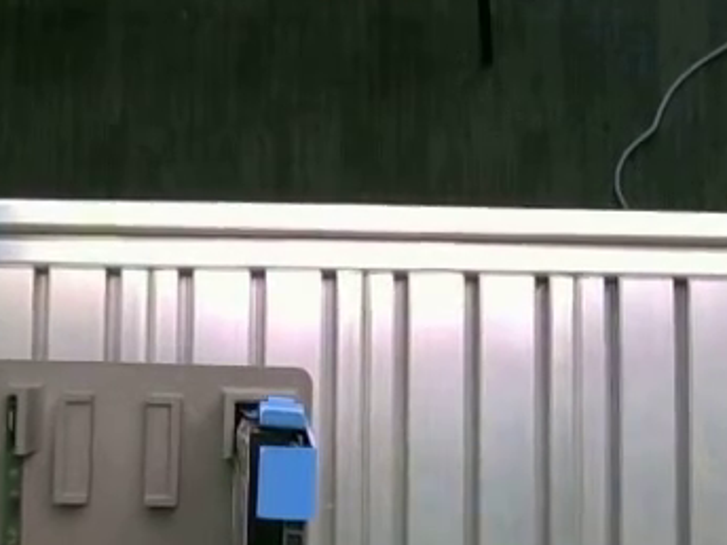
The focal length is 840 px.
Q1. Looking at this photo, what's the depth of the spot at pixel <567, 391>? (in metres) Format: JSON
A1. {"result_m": 0.481}

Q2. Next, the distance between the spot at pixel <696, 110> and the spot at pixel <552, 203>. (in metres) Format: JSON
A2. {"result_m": 0.286}

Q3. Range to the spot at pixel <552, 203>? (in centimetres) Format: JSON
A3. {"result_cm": 138.9}

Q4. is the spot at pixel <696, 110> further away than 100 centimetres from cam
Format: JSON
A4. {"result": true}

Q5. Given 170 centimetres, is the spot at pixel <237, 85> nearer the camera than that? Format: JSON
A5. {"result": true}

